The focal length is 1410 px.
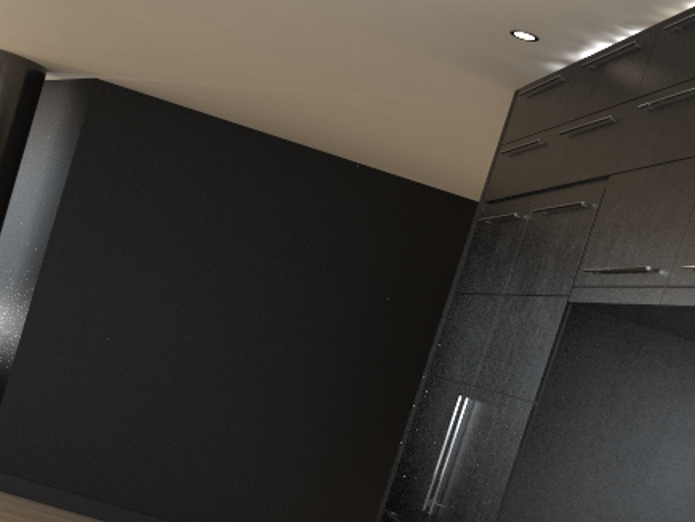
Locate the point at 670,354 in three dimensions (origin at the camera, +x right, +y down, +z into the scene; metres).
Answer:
(0.99, 0.30, 4.51)

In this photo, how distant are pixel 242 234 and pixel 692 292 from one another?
5.95 meters

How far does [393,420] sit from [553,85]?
14.4ft

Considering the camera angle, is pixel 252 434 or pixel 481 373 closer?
pixel 481 373

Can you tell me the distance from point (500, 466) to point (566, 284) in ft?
1.98

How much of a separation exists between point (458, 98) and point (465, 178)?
227cm

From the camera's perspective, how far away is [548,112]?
5.39m

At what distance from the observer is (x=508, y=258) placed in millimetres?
5254

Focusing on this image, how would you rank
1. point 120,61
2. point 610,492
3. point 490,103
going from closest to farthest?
point 610,492 → point 490,103 → point 120,61

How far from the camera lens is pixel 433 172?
8.94 meters

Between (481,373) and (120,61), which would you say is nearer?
(481,373)

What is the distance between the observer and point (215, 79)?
26.0ft

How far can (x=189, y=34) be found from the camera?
6.91 m

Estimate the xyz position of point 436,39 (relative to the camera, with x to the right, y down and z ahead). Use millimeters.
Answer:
(325, -823, 5607)

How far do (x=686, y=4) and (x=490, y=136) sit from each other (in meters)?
2.92

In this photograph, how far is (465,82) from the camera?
6200 mm

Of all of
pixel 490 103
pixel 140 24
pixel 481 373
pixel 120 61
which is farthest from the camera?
pixel 120 61

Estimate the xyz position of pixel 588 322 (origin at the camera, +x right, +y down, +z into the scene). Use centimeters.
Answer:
(73, 20, 446)

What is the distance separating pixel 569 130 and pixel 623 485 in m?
1.24

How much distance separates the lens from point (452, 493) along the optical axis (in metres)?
4.93

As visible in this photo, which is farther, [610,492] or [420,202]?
[420,202]

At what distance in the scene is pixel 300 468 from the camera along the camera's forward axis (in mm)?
9364

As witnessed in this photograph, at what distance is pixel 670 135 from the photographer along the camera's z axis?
4.11 metres
